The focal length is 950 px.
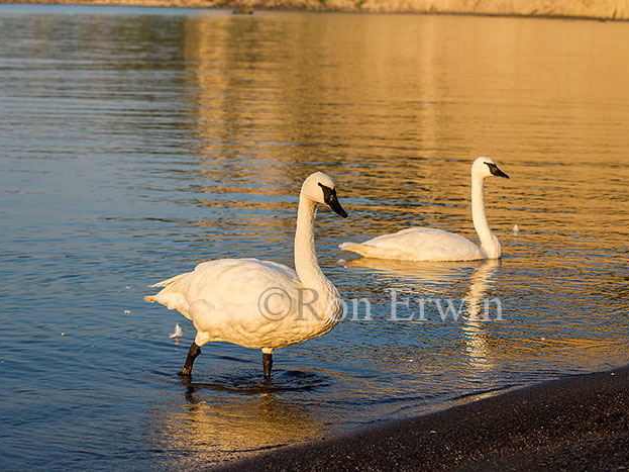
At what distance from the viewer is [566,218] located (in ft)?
54.3

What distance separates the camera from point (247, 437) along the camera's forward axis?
716cm

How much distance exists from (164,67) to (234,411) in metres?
44.8

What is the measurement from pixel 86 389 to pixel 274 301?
191 cm

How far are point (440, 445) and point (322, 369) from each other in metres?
2.58

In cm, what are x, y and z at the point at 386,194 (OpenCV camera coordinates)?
(138, -80, 1827)

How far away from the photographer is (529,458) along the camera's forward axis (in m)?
6.29

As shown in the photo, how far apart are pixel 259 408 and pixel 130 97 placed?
2850cm

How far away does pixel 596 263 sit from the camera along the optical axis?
13.5 metres

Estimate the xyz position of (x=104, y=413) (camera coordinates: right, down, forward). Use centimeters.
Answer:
(-173, 146, 778)

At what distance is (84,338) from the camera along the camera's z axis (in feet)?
32.1

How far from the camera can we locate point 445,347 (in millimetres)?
9722

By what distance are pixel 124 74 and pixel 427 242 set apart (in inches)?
1331

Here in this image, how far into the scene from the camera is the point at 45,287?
38.1 ft

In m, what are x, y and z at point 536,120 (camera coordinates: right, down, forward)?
(7.25, -3.76, 30.97)

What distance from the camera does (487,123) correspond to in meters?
30.0

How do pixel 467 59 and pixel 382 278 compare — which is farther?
pixel 467 59

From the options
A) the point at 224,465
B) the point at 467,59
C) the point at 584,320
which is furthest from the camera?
the point at 467,59

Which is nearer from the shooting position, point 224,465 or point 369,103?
point 224,465

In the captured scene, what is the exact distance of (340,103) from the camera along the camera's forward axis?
114 feet

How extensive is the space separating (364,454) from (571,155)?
18.9m

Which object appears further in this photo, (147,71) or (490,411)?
(147,71)

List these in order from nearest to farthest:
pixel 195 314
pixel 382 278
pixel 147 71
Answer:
1. pixel 195 314
2. pixel 382 278
3. pixel 147 71
